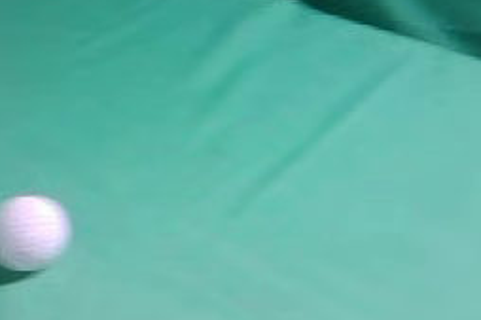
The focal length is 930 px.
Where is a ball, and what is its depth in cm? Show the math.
Pixel: (33, 230)
Endpoints: (30, 195), (30, 269)
Apparent span = 269 − 195 = 74 px
Real span ≈ 4.0 cm
Distance = focal length × real span ÷ apparent span = 930 × 4.0 ÷ 74 = 50.3 cm
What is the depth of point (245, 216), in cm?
55.9
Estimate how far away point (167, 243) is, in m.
0.54
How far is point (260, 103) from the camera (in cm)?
67.3
